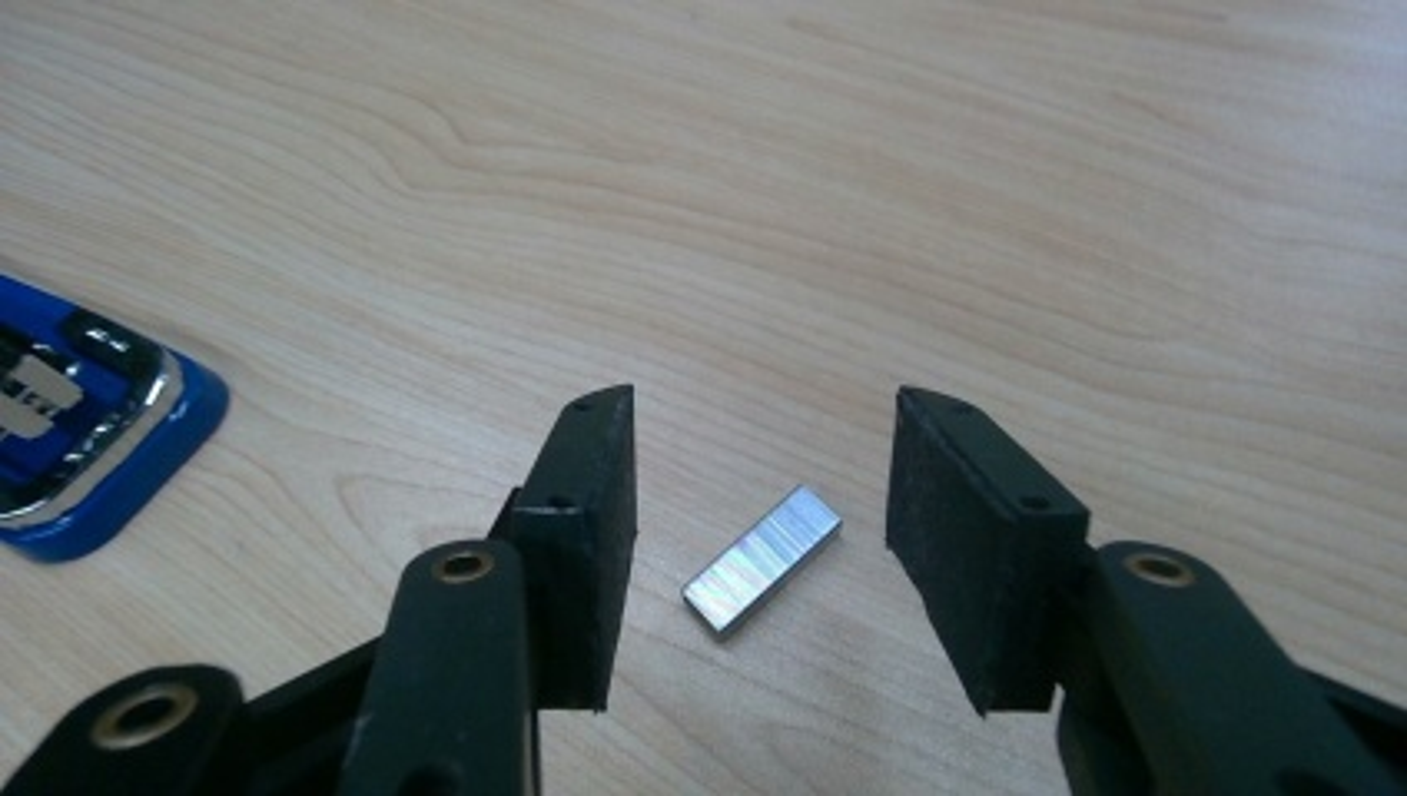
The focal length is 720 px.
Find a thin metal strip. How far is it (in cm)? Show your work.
Location: (744, 575)
Opposite edges: (701, 616), (823, 504)
Size in pixels = √((823 - 701)² + (616 - 504)²) = 166 px
True size ≈ 3.5 cm
Distance from the camera = focal length × true size / size in pixels = 720 × 3.5 / 166 = 15.2 cm
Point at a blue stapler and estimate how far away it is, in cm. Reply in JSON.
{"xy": [111, 402], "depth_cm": 17.4}
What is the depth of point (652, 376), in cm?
18.7
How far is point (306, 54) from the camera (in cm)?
28.3
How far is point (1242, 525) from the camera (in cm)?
15.4
